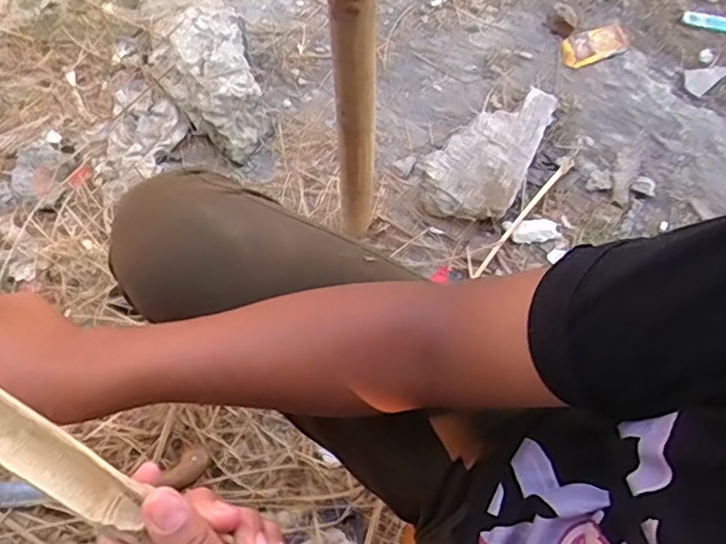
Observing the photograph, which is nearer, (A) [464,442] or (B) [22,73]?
(A) [464,442]

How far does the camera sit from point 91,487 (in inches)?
10.80

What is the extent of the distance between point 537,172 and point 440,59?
0.276 metres

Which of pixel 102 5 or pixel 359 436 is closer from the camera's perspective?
pixel 359 436

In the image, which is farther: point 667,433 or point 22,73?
point 22,73

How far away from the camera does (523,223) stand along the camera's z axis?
91.4 cm

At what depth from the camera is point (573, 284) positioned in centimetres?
29.4

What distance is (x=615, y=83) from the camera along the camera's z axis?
3.267ft

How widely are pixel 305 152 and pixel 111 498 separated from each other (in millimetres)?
774

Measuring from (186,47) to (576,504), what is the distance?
88.9 cm

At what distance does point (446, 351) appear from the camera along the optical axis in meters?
0.346

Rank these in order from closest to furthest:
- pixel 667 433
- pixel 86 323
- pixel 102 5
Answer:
pixel 667 433 < pixel 86 323 < pixel 102 5

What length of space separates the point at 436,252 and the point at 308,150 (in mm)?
273

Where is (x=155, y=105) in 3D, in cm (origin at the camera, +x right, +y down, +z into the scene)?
(-34.1, -27.3, 100.2)

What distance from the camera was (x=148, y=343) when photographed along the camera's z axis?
37.1 cm

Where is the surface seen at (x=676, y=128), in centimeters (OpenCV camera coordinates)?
(48.7, -22.3, 95.8)

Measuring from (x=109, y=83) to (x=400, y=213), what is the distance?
0.551 metres

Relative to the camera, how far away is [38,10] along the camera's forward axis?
107.8 cm

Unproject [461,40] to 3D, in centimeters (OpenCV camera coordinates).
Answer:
(17.2, -40.3, 106.9)

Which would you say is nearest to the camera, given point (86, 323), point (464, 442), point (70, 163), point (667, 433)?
point (667, 433)

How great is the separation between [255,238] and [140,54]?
2.536ft

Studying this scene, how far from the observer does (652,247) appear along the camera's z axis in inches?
10.96

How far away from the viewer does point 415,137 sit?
1003mm
